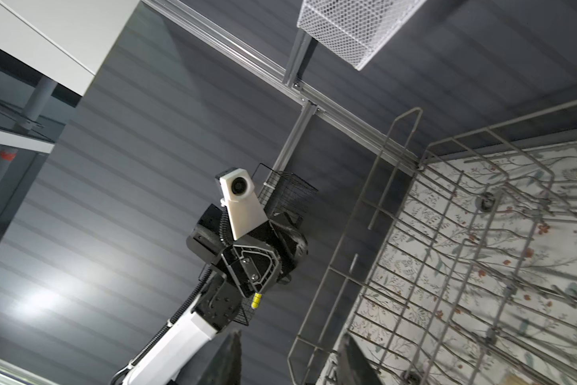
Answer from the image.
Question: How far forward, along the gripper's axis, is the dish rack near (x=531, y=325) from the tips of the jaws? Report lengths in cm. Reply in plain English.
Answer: The approach-axis offset between the TCP and the dish rack near (x=531, y=325) is 18.4 cm.

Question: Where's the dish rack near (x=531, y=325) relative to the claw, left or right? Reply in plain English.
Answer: Relative to my fingers, the dish rack near (x=531, y=325) is on my right.

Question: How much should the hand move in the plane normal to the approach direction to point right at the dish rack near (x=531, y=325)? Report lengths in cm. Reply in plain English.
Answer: Aligning the claw with the dish rack near (x=531, y=325) in the gripper's frame takes 31.5 cm to the right and 21.1 cm down.

